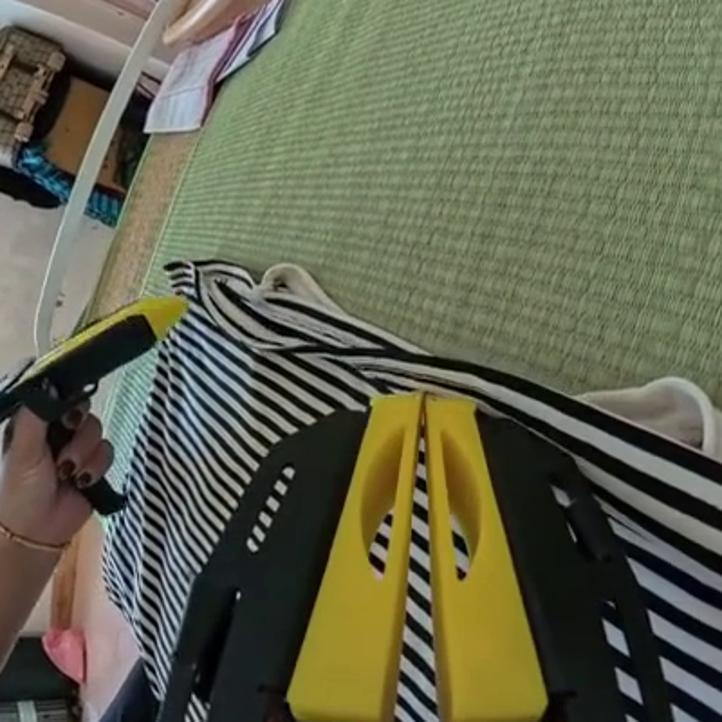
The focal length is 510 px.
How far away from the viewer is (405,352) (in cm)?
25.4

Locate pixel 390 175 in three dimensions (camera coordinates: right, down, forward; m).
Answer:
(0.017, -0.117, 0.312)

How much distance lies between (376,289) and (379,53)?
0.21 m

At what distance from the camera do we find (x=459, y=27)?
0.29 metres

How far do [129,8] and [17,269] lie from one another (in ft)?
5.92

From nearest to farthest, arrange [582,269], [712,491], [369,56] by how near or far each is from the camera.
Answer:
[712,491]
[582,269]
[369,56]

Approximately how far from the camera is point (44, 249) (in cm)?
282.2

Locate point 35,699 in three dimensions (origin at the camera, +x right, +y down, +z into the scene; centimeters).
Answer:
(-257.2, 244.4, 289.2)

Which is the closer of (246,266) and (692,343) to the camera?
(692,343)

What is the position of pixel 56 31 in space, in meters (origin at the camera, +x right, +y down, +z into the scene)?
(-1.361, -1.458, 1.779)

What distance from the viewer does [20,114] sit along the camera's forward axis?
188.9 centimetres

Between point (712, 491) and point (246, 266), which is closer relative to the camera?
point (712, 491)

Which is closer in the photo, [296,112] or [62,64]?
[296,112]

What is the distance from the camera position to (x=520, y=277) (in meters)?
0.22

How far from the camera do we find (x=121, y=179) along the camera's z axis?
2.38 m

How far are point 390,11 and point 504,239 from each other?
273mm

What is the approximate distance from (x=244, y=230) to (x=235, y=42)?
1.266 ft

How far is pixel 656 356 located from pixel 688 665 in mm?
107

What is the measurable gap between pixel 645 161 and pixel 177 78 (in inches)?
35.31

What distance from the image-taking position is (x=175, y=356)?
486 millimetres

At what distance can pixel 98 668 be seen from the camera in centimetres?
284.9

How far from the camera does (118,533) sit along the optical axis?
505mm

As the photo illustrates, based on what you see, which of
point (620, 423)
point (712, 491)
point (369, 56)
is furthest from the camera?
point (369, 56)
